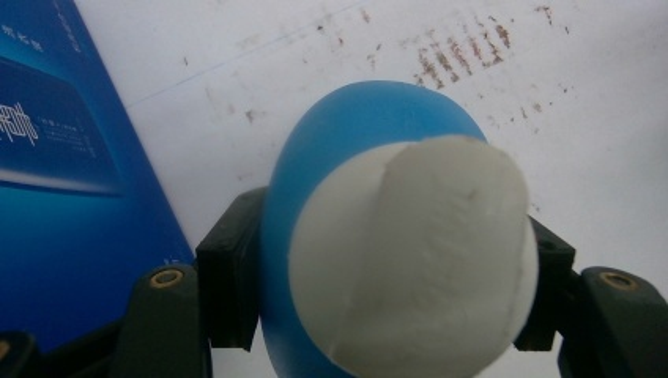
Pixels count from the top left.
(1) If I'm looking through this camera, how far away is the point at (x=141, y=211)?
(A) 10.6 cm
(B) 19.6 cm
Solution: B
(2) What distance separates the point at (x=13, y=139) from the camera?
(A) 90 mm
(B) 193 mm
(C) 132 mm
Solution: C
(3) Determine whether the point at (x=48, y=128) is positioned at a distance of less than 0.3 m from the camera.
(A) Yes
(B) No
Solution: A
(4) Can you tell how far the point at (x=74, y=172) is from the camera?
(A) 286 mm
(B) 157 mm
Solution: B
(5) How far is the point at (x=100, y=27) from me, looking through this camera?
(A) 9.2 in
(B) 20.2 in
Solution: A
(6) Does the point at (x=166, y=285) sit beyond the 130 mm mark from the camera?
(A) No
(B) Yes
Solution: A
